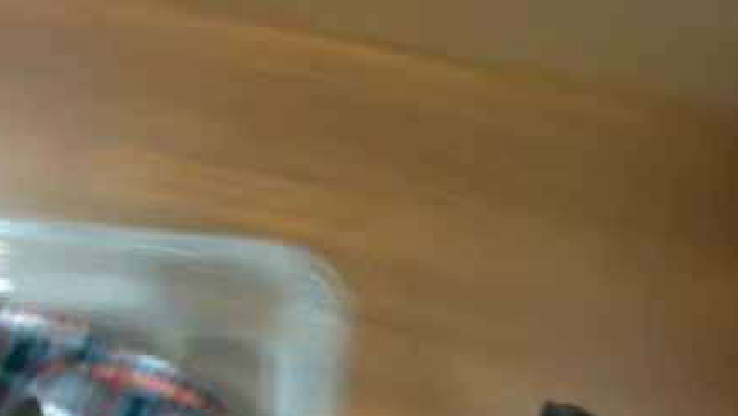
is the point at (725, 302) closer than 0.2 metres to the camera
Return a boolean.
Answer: false
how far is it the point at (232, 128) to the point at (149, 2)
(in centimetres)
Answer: 14 centimetres
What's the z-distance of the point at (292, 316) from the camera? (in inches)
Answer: 14 inches
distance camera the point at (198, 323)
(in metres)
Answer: 0.34 metres
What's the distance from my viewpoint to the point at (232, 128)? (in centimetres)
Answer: 41 centimetres
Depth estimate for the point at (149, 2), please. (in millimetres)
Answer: 439 millimetres
